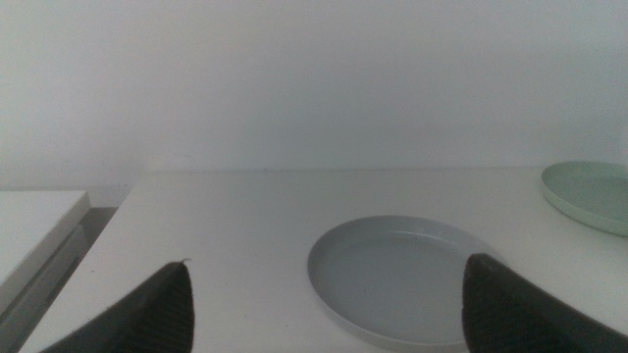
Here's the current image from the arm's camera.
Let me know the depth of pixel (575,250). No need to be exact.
0.45 metres
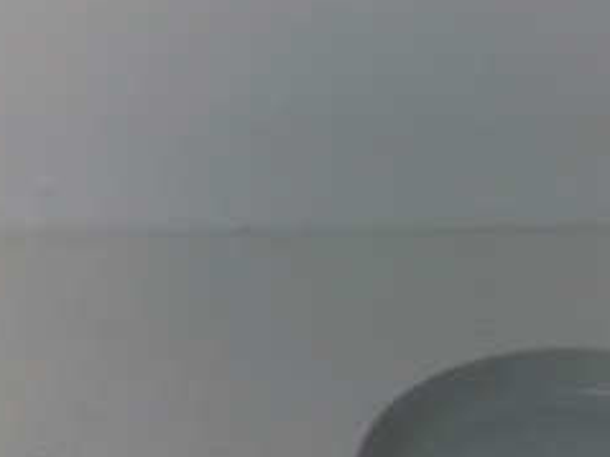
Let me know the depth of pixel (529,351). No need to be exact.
0.47 metres
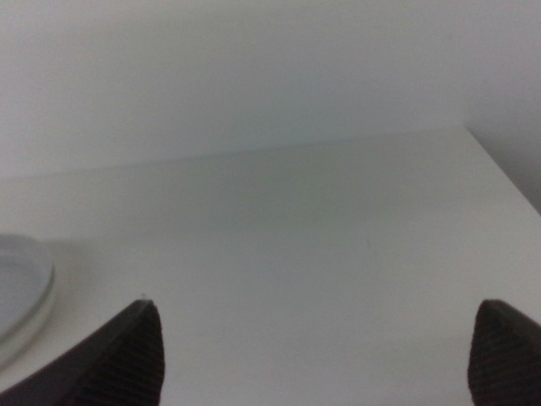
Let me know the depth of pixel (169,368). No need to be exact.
0.35 metres
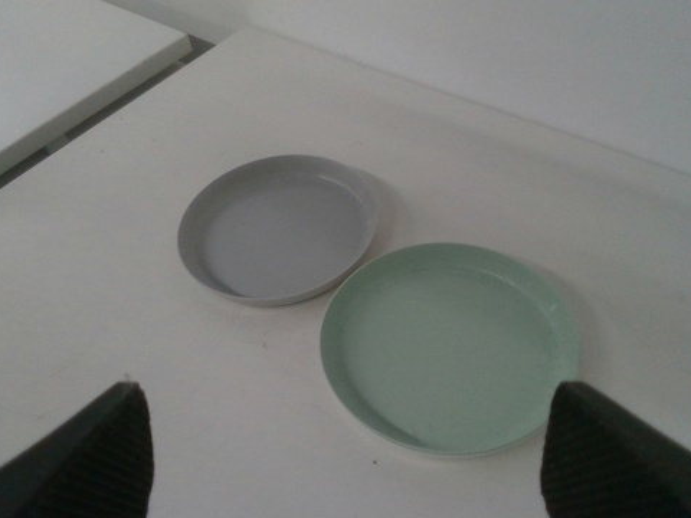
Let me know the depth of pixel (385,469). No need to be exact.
0.43 metres
